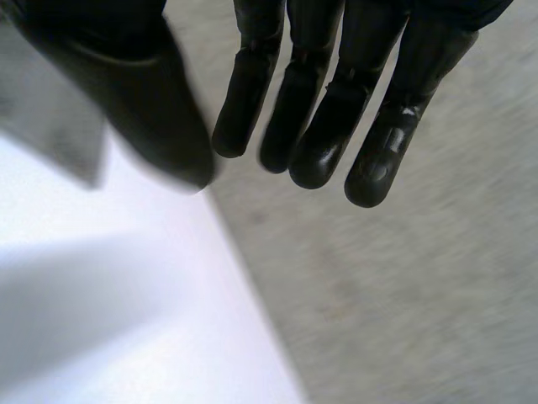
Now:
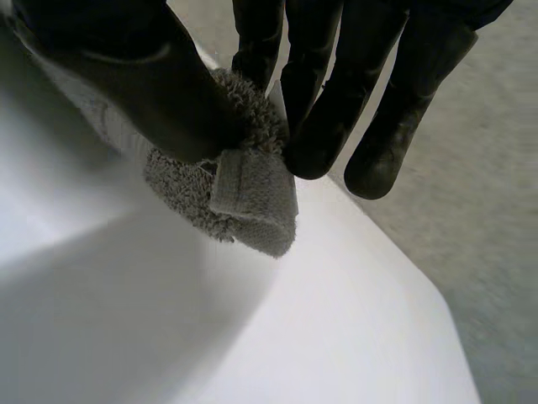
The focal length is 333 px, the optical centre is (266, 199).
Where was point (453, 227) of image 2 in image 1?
[360, 389]
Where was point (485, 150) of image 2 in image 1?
[408, 324]
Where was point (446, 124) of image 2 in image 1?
[379, 286]
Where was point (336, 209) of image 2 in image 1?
[246, 341]
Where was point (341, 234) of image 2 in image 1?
[237, 376]
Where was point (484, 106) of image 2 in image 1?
[416, 282]
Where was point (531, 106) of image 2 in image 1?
[457, 298]
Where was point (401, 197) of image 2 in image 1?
[319, 340]
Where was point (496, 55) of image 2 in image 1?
[437, 240]
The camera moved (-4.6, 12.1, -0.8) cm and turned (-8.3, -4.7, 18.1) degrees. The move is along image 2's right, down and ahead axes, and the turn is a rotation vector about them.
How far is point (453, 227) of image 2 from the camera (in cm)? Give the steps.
In image 1: (360, 389)
Lens distortion: small
Corrected for the turn = (360, 389) rotated by (8.3, 4.7, -18.1) degrees = (429, 295)
Parallax in y = 295 − 227 = 68 px
Pixels from centre = 295 − 199 = 96 px
Depth = (focal length × move down − pixels from centre × move ahead) ÷ parallax = (333 × 12.1 − 96 × (-0.8)) ÷ 68 = (4029.3 − (-76.8)) ÷ 68 = 4106.1 ÷ 68 = 60.4 cm
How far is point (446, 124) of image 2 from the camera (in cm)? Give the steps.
In image 1: (379, 286)
Lens distortion: small
Corrected for the turn = (379, 286) rotated by (8.3, 4.7, -18.1) degrees = (422, 195)
Parallax in y = 195 − 124 = 71 px
Pixels from centre = 195 − 199 = -4 px
Depth = (focal length × move down − pixels from centre × move ahead) ÷ parallax = (333 × 12.1 − (-4) × (-0.8)) ÷ 71 = (4029.3 − 3.2) ÷ 71 = 4026.1 ÷ 71 = 56.7 cm
